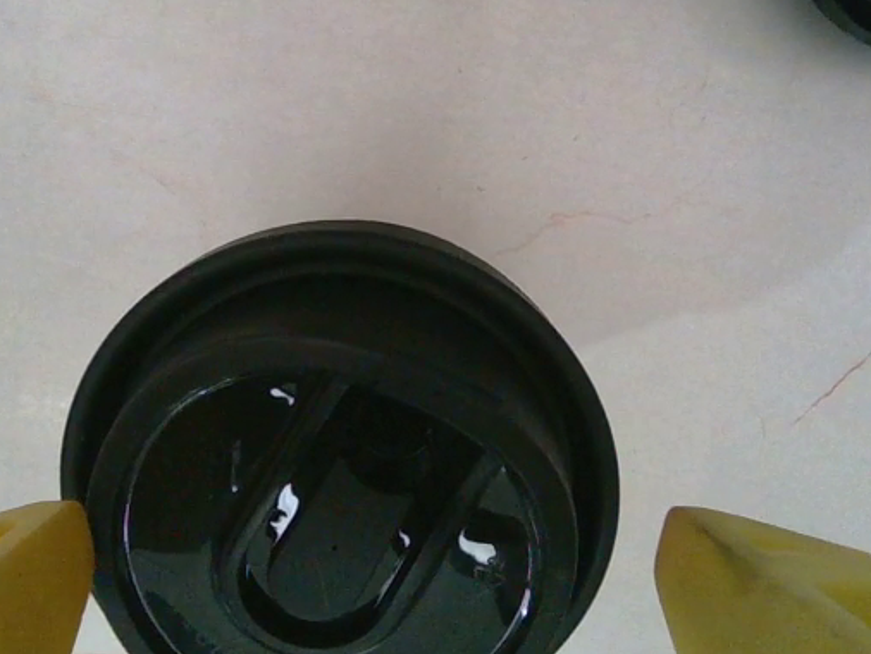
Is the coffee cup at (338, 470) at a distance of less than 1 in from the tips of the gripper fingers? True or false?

true

